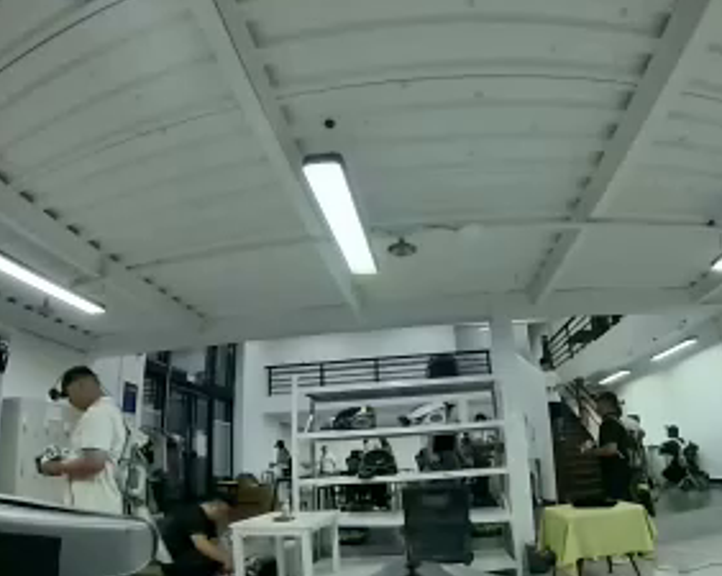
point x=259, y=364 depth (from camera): 5.9 m
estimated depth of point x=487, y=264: 3.7 m
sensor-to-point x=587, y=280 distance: 3.9 m
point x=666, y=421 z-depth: 4.9 m
